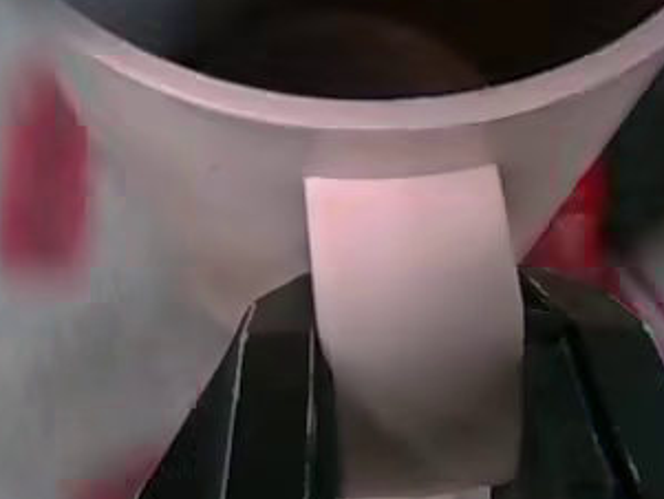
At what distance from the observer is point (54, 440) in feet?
0.639

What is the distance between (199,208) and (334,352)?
25 mm

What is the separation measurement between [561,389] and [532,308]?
0.036 feet

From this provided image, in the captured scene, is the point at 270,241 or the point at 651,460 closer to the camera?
the point at 651,460

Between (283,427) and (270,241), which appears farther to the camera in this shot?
(270,241)

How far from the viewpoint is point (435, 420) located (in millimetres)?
76

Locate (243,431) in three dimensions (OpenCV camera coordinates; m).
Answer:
(-0.007, 0.014, 0.067)

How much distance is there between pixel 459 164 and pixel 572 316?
0.055 feet

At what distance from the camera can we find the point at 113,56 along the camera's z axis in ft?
0.233

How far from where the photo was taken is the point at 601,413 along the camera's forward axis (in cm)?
6.8

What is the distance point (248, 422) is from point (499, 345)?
0.023 metres

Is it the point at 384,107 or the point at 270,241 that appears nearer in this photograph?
the point at 384,107

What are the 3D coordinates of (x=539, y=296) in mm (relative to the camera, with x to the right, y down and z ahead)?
(19, 4, 82)

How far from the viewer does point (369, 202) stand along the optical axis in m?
0.077

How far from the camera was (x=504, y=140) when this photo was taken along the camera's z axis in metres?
0.074

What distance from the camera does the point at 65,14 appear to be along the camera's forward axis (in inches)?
2.84

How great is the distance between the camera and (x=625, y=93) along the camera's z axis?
3.02 inches

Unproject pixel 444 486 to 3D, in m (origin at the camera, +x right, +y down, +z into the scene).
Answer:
(0.010, 0.021, 0.077)

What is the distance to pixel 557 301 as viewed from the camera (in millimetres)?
80
